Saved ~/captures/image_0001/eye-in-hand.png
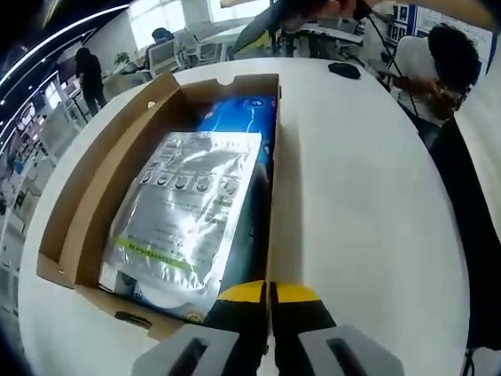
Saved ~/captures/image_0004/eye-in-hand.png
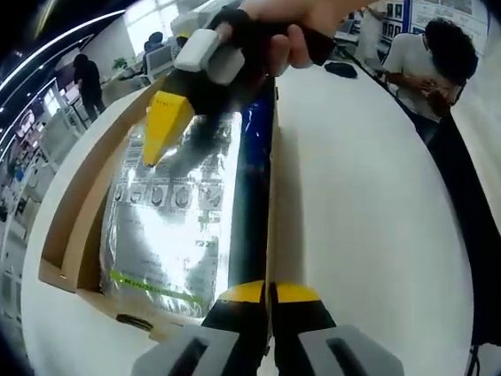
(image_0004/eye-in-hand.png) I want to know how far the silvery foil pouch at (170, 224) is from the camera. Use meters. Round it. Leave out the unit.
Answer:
0.13
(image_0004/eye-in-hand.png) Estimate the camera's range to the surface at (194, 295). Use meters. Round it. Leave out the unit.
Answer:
0.11
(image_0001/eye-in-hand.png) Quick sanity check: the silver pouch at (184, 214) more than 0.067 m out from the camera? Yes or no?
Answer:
Yes.
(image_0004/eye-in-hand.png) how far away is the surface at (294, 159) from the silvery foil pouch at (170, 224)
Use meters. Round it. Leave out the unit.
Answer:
0.18
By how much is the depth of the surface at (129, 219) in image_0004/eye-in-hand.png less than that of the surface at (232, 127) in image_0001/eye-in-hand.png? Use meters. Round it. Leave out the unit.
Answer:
0.07
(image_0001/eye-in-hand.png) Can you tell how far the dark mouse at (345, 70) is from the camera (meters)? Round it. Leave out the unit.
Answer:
0.41
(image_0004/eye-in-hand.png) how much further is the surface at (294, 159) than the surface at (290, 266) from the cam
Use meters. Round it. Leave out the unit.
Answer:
0.08
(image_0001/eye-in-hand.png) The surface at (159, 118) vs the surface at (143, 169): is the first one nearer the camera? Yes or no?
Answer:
No.
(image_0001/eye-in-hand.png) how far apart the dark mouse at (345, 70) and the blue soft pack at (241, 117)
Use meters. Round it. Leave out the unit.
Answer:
0.43
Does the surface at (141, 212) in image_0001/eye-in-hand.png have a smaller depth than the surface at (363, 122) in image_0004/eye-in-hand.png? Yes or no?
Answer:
Yes.
